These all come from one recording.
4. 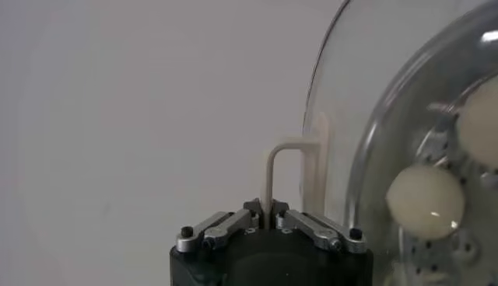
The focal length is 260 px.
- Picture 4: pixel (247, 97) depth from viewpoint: 49.7 centimeters
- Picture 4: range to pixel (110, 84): 50.2 centimeters
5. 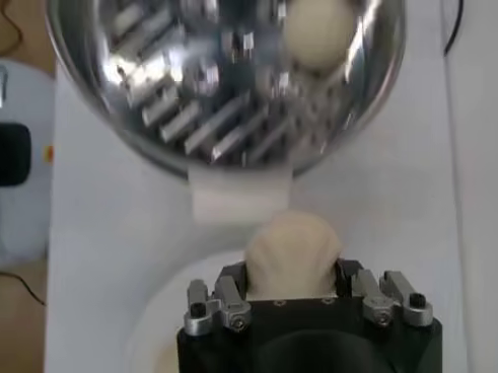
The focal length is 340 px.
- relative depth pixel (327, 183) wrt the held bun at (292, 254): 28.0 centimeters
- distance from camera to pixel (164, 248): 45.5 centimeters
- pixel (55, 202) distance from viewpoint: 44.8 centimeters
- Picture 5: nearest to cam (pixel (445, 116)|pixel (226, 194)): pixel (226, 194)
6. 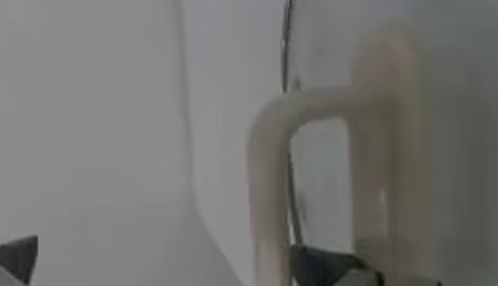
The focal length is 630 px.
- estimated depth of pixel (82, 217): 58.0 centimeters
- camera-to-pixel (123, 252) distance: 60.4 centimeters
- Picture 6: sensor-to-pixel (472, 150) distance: 21.9 centimeters
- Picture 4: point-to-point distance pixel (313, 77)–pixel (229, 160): 23.4 centimeters
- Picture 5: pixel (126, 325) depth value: 43.5 centimeters
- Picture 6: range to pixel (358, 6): 25.3 centimeters
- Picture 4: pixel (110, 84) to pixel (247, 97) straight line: 27.1 centimeters
